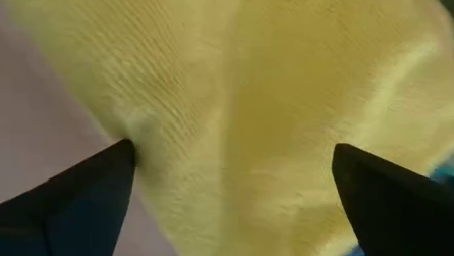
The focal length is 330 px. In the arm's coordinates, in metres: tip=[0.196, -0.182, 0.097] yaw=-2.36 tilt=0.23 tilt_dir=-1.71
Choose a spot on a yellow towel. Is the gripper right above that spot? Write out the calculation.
Yellow towel: pixel (267, 86)
Where the gripper would land: (189, 94)
Offset right in the picture: about 0.023 m
Offset up in the picture: about 0.018 m
Picture right, in the arm's axes = (cos(yaw), sin(yaw)) = (cos(-2.36), sin(-2.36)) = (-0.710, -0.704)
Picture up, in the arm's axes = (-sin(yaw), cos(yaw)) = (0.704, -0.710)
Move = offset right * picture right + offset up * picture up = 0.023 * (-0.710, -0.704) + 0.018 * (0.704, -0.710) = (-0.004, -0.029) m
Target = tip + move = (0.196, -0.182) + (-0.004, -0.029) = (0.192, -0.211) m
Distance to move = sqrt((-0.004)^2 + (-0.029)^2) = 0.029 m
Lined up (within 0.02 m)? 0.029 >= 0.02, so no
